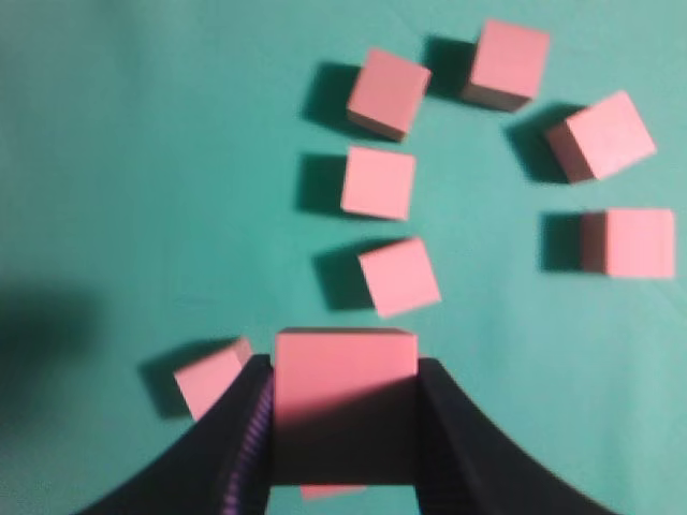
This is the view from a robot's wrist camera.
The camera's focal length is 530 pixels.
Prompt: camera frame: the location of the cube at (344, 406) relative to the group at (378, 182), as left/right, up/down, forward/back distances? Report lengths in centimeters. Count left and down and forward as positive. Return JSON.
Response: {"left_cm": 1.6, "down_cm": 6.0, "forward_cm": -13.6}

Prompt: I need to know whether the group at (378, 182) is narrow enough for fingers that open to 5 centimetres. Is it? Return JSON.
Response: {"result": true}

